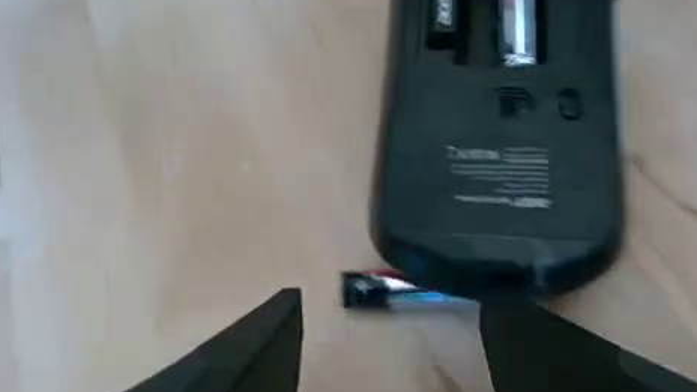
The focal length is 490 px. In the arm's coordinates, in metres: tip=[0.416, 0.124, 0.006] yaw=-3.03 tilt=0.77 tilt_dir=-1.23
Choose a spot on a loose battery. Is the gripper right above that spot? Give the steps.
Loose battery: at (389, 290)
Spot straight below the gripper: (415, 329)
Offset right in the picture ≈ -0.006 m
Offset up in the picture ≈ 0.010 m
Picture right, in the arm's axes = (cos(yaw), sin(yaw)) = (cos(-3.03), sin(-3.03)) = (-0.994, -0.111)
Picture up, in the arm's axes = (-sin(yaw), cos(yaw)) = (0.111, -0.994)
Move = offset right * picture right + offset up * picture up = -0.006 * (-0.994, -0.111) + 0.010 * (0.111, -0.994) = (0.007, -0.009) m
Target = tip + move = (0.416, 0.124) + (0.007, -0.009) = (0.423, 0.115) m
Length of the move = sqrt(0.007^2 + (-0.009)^2) = 0.011 m
Lined up (within 0.02 m)? 0.011 < 0.02, so yes
